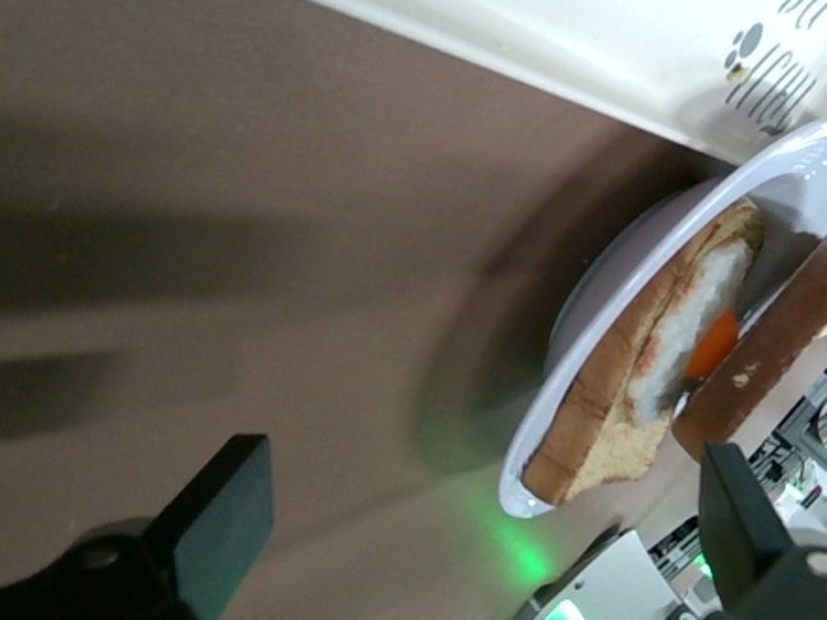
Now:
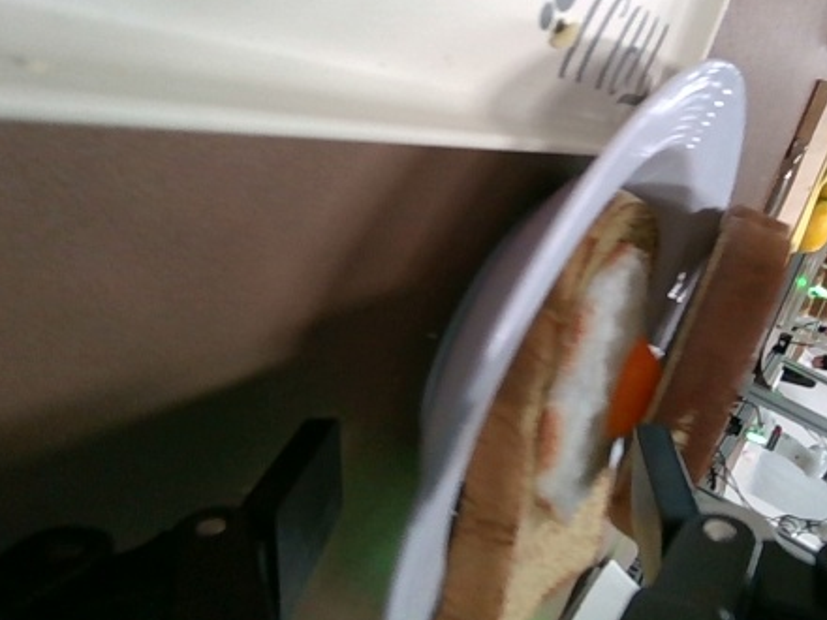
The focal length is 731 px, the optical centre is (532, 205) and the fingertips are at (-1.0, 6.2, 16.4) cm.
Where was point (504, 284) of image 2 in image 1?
[648, 237]
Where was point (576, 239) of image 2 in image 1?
[706, 221]
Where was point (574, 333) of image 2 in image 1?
[686, 286]
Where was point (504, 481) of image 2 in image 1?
[609, 375]
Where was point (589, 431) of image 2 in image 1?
[676, 361]
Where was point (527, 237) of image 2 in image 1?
[673, 208]
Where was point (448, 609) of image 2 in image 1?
[546, 451]
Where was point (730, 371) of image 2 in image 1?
[793, 342]
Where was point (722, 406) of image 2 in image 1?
[781, 366]
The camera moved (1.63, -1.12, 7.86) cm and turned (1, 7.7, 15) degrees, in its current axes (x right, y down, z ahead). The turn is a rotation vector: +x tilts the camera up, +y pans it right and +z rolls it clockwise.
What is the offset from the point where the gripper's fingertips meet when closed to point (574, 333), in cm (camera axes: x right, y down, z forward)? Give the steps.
In image 1: (686, 286)
Lens distortion: small
Corrected for the turn = (686, 286) rotated by (-1, -7.7, -15) degrees = (604, 268)
Shift in y = 268 - 333 = -65 px
Pixels from centre = 268 - 205 = 63 px
Depth = (focal length * move down - pixels from centre * move ahead) / shift = (731 * (-1.12) - 63 * 7.86) / (-65) = (-818.72 - 495.18) / (-65) = -1313.9 / (-65) = 20.2 cm
Right of the camera = (x - centre x) * depth / focal length = (574 - 532) * 20.2 / 731 = 1.2 cm
Down from the camera = (y - centre y) * depth / focal length = (333 - 205) * 20.2 / 731 = 3.5 cm
From the fingertips = (right, down, depth) - fingertips = (1.2, 3.5, 20.2) - (-1.0, 6.2, 16.4) = (2.2, -2.7, 3.8) cm
Is that point where the fingertips would close? no
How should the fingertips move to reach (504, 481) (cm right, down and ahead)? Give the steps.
In image 1: (609, 375)
Lens distortion: small
Corrected for the turn = (609, 375) rotated by (-1, -7.7, -15) degrees = (554, 374)
Shift in y = 374 - 481 = -107 px
Pixels from centre = 374 - 205 = 169 px
Depth = (focal length * move down - pixels from centre * move ahead) / shift = (731 * (-1.12) - 169 * 7.86) / (-107) = (-818.72 - 1328.34) / (-107) = -2147.06 / (-107) = 20.1 cm
Right of the camera = (x - centre x) * depth / focal length = (504 - 532) * 20.1 / 731 = -0.8 cm
Down from the camera = (y - centre y) * depth / focal length = (481 - 205) * 20.1 / 731 = 7.6 cm
From the fingertips = (right, down, depth) - fingertips = (-0.8, 7.6, 20.1) - (-1.0, 6.2, 16.4) = (0.2, 1.4, 3.7) cm
Is that point where the fingertips would close? no
